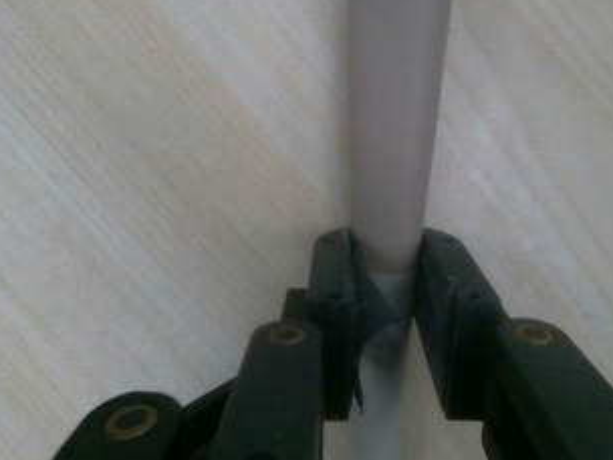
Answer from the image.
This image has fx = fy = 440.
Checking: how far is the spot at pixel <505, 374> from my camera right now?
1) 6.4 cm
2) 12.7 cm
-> 1)
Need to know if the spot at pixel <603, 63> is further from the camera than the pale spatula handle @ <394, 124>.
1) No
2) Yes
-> 2)
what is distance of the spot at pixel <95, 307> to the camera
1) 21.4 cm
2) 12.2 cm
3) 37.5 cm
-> 2)
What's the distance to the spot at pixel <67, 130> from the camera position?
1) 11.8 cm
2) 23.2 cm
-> 1)
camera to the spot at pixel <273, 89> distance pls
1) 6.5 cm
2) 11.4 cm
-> 2)
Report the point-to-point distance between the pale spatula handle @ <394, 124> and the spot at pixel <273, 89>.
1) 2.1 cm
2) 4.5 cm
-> 2)
